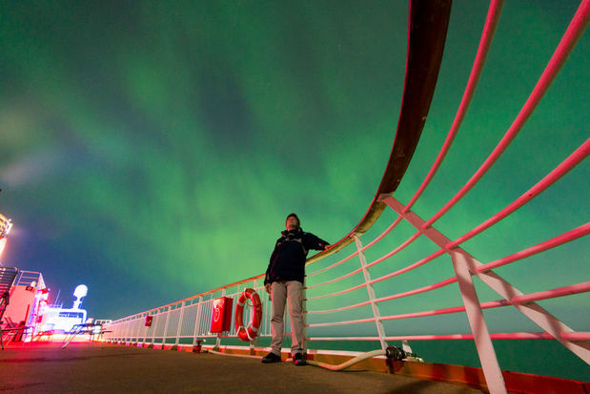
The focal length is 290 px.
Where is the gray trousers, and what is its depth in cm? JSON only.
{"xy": [294, 315], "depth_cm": 308.4}
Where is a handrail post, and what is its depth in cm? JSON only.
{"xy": [371, 294], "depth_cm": 253.4}
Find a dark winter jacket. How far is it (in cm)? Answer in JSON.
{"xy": [292, 256], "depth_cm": 342.4}
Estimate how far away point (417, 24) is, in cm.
129.8
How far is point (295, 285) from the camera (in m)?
3.248
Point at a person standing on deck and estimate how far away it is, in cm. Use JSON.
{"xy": [289, 286], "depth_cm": 327.0}
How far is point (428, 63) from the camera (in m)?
1.397
